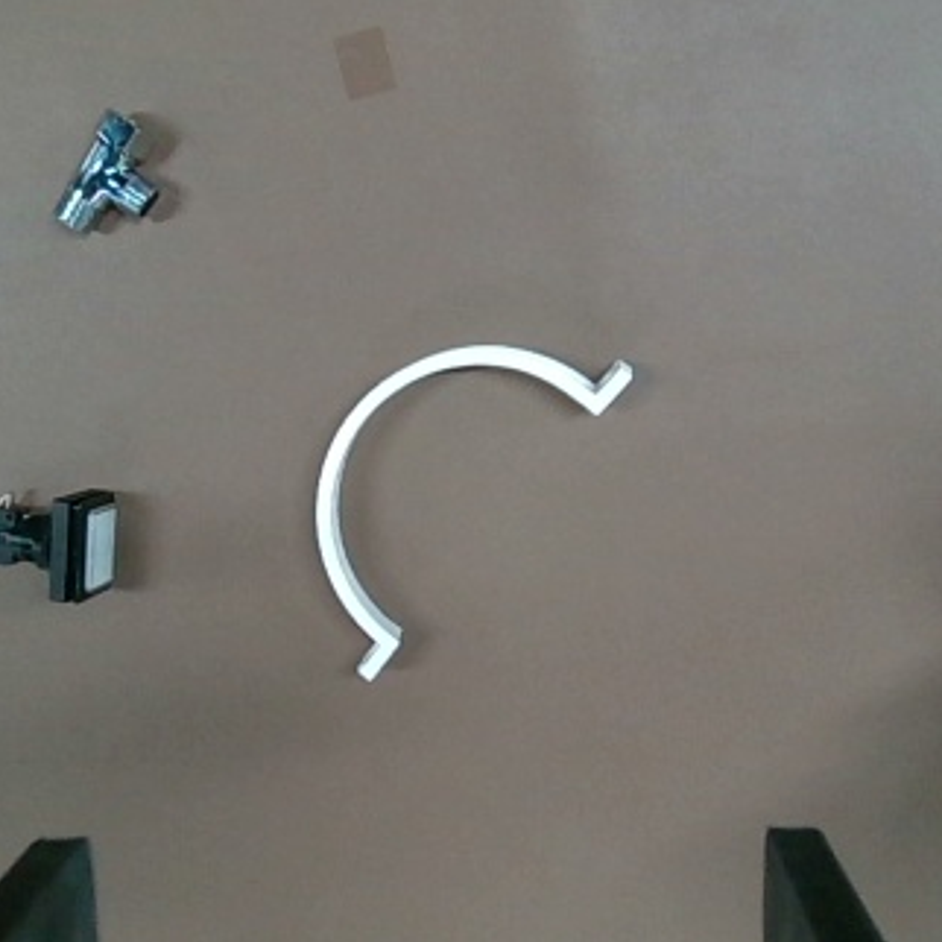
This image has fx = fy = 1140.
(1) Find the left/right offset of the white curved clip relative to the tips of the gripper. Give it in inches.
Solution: right by 0.4 in
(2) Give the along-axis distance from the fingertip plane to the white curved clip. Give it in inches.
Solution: around 15.4 in
